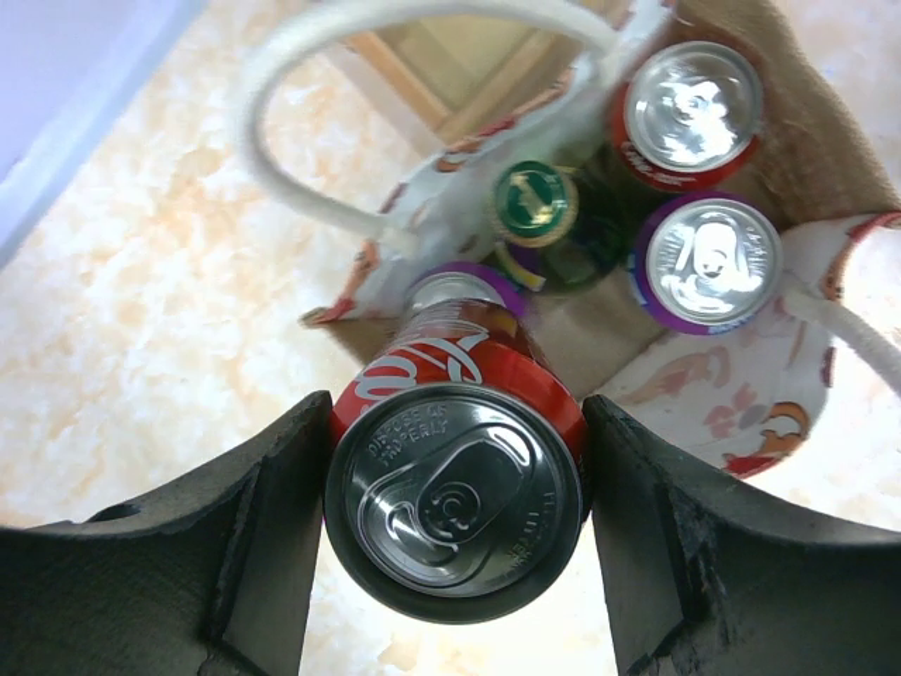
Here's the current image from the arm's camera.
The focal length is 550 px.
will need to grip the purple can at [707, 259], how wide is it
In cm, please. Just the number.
5.9

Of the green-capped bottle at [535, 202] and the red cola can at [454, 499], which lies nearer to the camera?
red cola can

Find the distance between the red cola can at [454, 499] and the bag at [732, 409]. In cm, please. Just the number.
19.3

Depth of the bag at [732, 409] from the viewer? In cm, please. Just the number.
25.6

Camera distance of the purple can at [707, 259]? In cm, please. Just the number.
23.4

